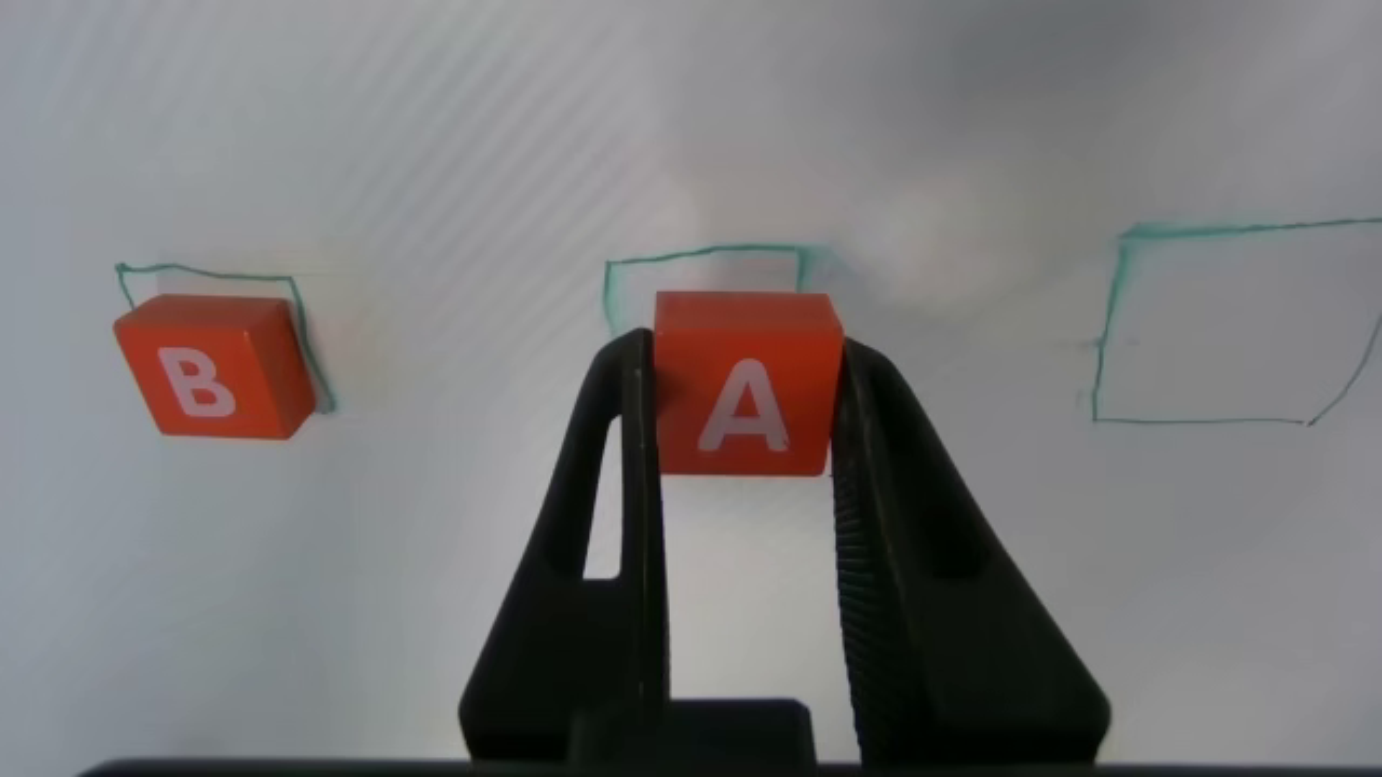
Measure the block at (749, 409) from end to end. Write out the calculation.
Real size ~ 3.1 cm
Endpoints: (749, 294), (749, 473)
Apparent size = 473 - 294 = 179 px
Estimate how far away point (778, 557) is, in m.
0.193
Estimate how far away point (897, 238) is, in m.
0.144
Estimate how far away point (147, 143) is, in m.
0.139
